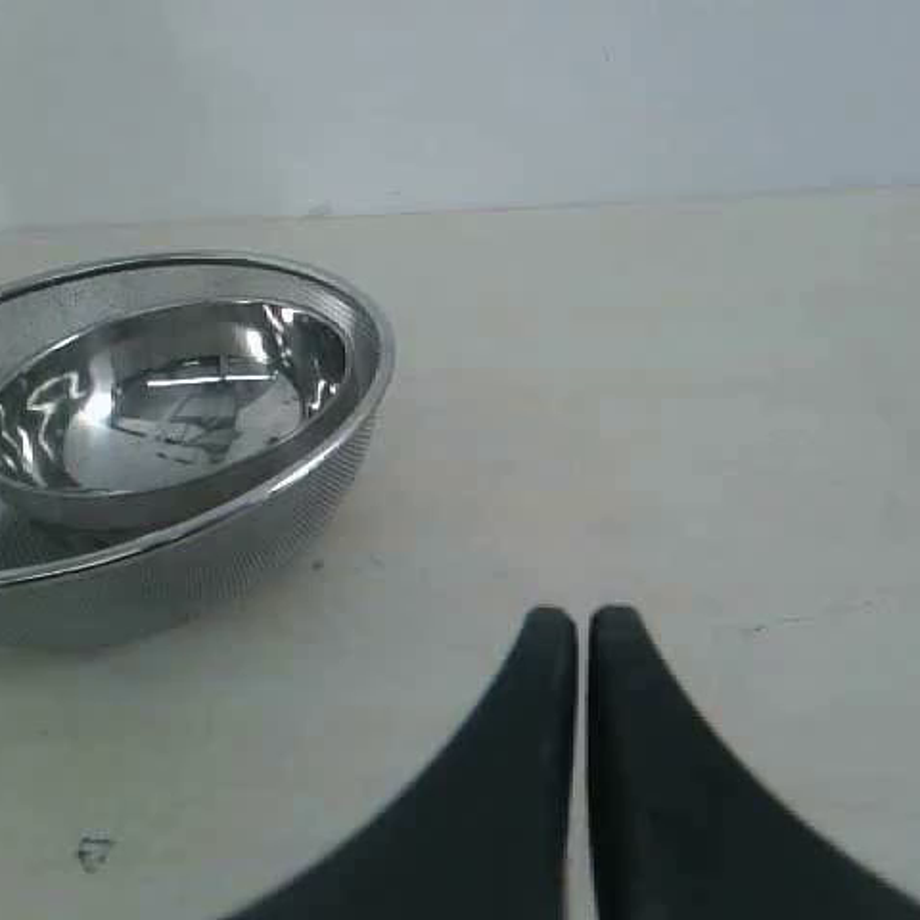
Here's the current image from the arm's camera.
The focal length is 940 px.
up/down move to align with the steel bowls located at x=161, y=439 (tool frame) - 3.0 inches down.
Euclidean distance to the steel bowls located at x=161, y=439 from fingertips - 13.1 inches.
